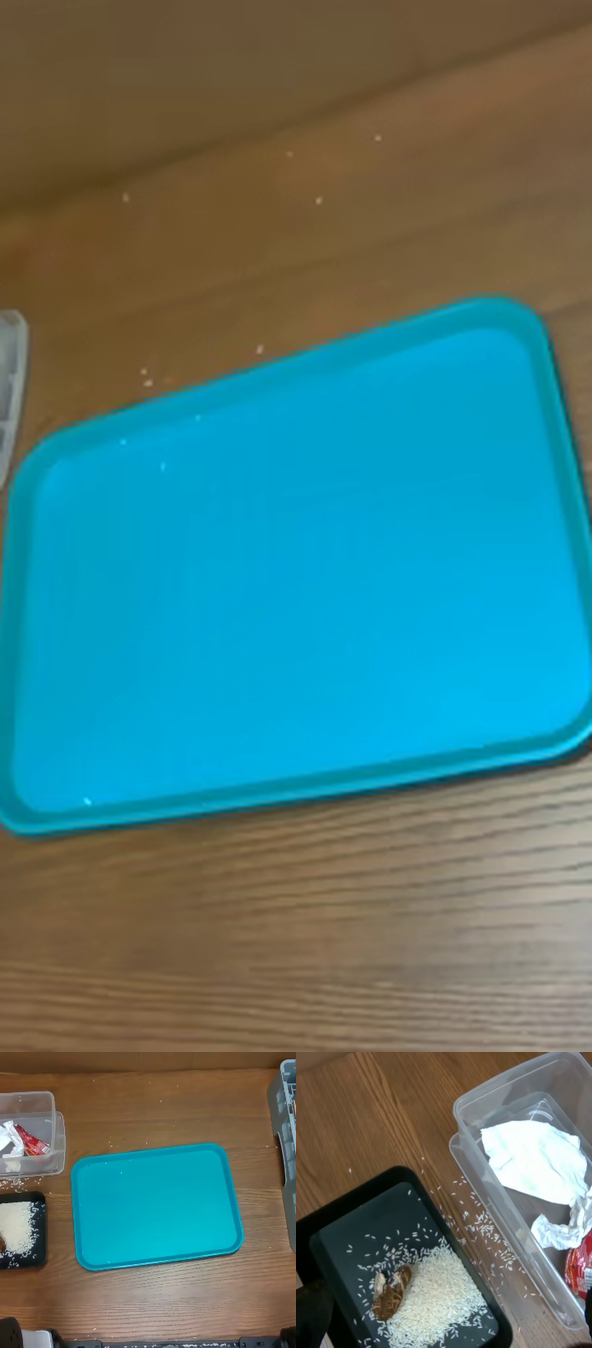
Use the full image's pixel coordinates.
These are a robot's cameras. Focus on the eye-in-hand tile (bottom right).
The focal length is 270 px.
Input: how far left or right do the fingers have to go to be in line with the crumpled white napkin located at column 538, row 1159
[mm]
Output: 113 to the right
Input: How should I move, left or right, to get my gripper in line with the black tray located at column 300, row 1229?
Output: left
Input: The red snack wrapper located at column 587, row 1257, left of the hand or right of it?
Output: right
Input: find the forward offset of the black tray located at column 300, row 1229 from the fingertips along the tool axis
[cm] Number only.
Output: 23.0
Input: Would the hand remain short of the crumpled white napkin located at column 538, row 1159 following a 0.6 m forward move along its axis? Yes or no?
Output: no
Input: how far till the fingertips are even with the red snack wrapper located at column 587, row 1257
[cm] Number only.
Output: 22.0
